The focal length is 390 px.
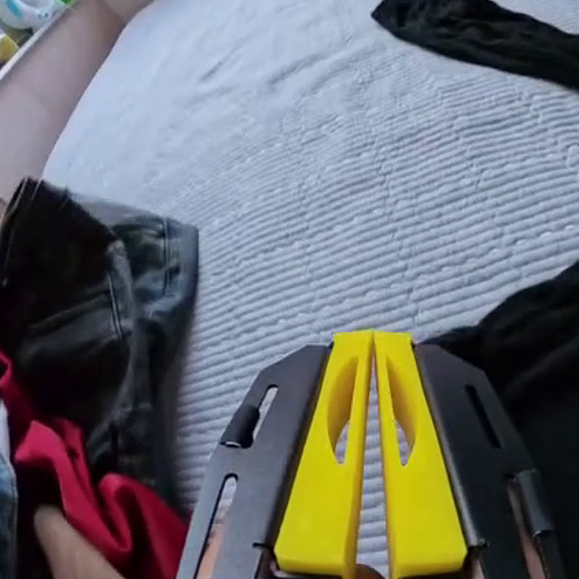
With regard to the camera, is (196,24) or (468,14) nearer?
(468,14)

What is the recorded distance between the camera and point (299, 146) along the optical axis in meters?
0.428

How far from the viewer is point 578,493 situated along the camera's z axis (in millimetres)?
157

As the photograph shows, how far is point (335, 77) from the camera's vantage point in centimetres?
46.5

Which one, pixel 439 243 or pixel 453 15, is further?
pixel 453 15

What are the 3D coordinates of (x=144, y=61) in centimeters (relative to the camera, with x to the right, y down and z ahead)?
(-43.7, -63.5, 97.5)

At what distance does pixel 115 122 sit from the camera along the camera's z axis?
2.682 ft

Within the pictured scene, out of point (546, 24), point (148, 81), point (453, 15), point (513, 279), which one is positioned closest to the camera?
point (513, 279)

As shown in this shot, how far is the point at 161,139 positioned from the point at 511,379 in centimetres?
64.0

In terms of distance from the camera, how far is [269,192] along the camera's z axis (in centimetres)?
41.3

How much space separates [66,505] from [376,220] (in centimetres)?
32.8

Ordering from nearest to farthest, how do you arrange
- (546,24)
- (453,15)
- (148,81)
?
(546,24) → (453,15) → (148,81)

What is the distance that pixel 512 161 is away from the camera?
11.08 inches

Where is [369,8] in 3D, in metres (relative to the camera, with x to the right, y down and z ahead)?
(0.104, -0.461, 0.532)

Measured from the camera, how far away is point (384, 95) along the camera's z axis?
1.323 ft

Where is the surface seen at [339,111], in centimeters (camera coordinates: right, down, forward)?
(5.0, -20.7, 42.4)

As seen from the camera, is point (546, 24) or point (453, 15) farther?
point (453, 15)

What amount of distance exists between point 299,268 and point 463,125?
0.676 feet

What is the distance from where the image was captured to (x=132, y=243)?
0.416 meters

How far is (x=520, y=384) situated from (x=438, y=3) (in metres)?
0.521

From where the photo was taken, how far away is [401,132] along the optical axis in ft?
1.179

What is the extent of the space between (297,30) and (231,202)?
391 mm

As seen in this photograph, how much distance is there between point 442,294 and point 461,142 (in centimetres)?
15.7
